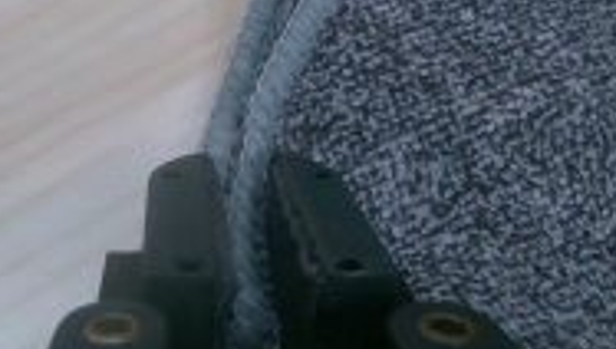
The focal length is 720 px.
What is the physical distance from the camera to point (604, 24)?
0.146 meters

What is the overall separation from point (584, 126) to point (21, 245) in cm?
9.4

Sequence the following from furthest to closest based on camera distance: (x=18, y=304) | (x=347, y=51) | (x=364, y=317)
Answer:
1. (x=347, y=51)
2. (x=18, y=304)
3. (x=364, y=317)

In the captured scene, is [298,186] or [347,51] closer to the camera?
[298,186]

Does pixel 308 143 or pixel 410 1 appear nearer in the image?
pixel 308 143

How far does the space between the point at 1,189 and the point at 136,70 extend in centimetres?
3.2

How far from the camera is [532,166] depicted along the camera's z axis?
12.1cm

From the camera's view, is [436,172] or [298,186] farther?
[436,172]

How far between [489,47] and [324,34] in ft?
0.100

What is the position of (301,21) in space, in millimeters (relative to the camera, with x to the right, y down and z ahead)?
(-2, -26, 121)

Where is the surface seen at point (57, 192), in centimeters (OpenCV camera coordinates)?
(-4.0, 0.3, 11.0)

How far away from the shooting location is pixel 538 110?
0.420 ft

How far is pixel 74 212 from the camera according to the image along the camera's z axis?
0.360ft

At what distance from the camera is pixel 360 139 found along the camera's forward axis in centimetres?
11.4

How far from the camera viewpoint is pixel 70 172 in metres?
0.112

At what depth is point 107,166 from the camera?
115mm

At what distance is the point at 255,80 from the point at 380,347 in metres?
0.054

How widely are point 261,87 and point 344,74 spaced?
0.052 feet

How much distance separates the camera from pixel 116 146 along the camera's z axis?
0.117 meters

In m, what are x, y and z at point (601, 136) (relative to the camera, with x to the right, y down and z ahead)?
(0.047, -0.006, 0.130)

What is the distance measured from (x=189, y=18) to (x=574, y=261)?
7.6 centimetres

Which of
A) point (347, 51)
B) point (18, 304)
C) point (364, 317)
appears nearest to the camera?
point (364, 317)

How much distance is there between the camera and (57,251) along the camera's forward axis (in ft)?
0.349
